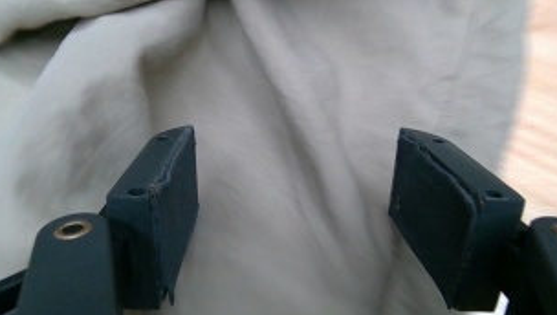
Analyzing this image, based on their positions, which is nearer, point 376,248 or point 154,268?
point 154,268

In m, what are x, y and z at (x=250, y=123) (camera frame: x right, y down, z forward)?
(-0.009, -0.011, 0.126)

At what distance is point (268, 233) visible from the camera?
0.10 m

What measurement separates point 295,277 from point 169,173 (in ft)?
0.13

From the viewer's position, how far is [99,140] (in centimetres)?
10.9

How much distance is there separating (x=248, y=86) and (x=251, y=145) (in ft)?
0.08

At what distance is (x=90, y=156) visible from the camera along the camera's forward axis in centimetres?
10.6

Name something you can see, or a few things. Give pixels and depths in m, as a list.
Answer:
- shorts (288, 152): 0.118 m

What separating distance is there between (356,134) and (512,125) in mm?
50

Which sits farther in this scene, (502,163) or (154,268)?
(502,163)

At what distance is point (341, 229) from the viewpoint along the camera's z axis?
3.97 inches

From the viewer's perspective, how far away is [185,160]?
90 millimetres

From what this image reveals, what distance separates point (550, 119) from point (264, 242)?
10.4 centimetres

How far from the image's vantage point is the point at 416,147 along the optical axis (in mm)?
87

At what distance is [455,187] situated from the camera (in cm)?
7.4

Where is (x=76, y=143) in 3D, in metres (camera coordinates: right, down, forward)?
(-0.055, -0.004, 0.105)

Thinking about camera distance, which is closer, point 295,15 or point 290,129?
point 290,129

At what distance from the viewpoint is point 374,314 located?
9.2 centimetres
